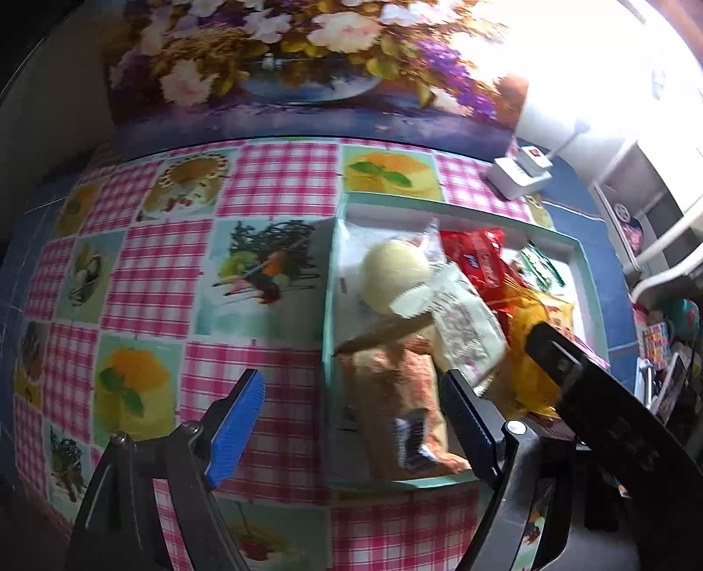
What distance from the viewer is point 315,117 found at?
27.2cm

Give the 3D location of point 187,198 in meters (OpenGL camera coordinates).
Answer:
(-0.182, 0.115, -0.245)

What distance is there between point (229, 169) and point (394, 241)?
0.218 meters

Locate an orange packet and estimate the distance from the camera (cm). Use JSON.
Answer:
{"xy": [396, 395], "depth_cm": 12.6}

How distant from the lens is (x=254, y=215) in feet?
0.792

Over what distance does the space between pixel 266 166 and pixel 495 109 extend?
298mm

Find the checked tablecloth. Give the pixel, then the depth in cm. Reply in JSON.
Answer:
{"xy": [145, 281], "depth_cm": 20.8}

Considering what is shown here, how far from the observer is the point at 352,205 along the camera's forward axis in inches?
9.08

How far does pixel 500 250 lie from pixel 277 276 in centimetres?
18.7

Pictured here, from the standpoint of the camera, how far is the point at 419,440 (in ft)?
0.399

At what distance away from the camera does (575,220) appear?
0.966 feet

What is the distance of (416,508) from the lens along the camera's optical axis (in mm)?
158

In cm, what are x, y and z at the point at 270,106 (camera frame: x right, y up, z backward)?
(-9.7, 23.9, -25.5)

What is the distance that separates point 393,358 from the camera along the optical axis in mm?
134

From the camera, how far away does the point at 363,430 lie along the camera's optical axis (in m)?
0.131

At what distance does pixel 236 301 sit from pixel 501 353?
0.206 meters

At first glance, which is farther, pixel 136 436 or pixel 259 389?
pixel 136 436

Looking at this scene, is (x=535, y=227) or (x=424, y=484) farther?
(x=535, y=227)

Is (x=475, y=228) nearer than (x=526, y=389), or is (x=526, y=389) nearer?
(x=526, y=389)

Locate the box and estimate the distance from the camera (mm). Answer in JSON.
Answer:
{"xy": [483, 222], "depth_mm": 237}
